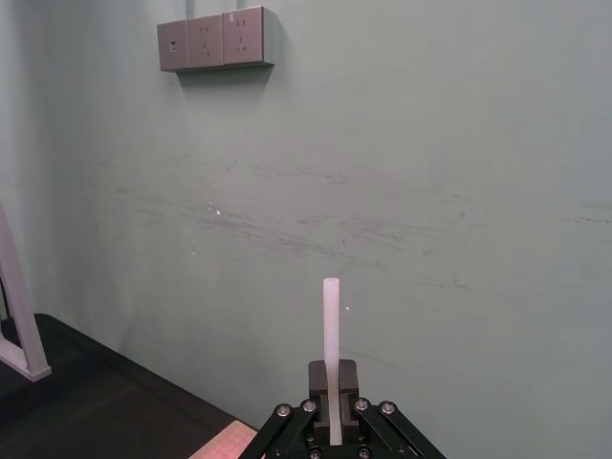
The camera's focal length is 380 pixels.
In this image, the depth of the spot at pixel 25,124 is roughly 118.4 cm.
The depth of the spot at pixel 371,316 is 68.8 cm.
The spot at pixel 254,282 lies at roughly 81.9 cm from the camera.
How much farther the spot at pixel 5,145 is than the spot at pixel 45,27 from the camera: 26.9 cm.
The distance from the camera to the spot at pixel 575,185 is 48.8 cm.
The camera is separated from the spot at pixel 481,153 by 53.6 cm.
